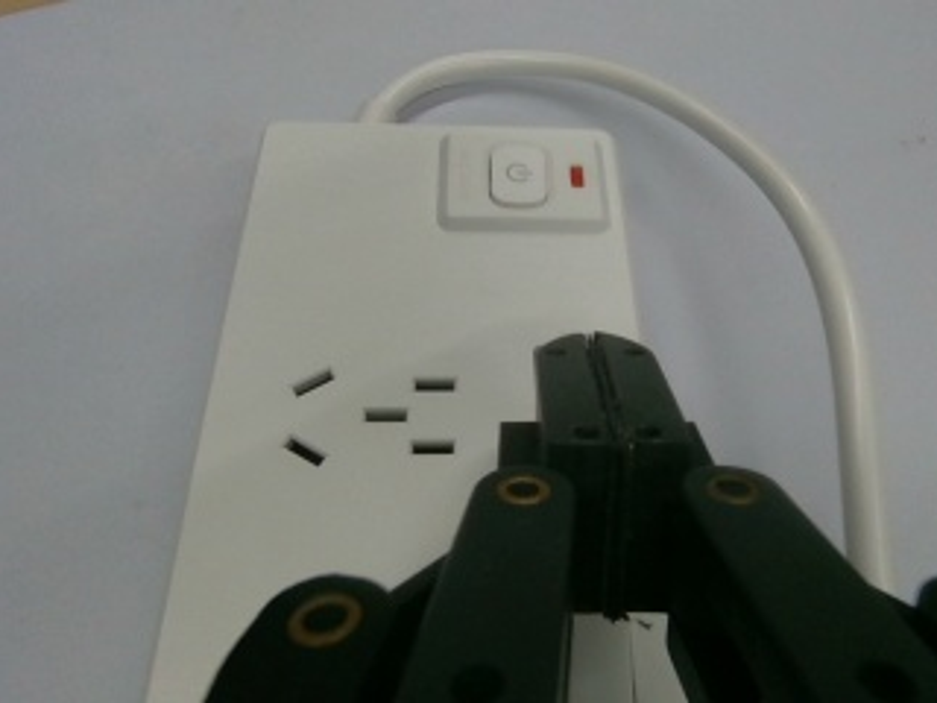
how far apart the switch button at 516,159 and the white power strip at 434,253
Use cm. Roughly is fine.
-> 3 centimeters
How far from the camera would you say the switch button is?
[A] 25 centimeters
[B] 15 centimeters
-> [B] 15 centimeters
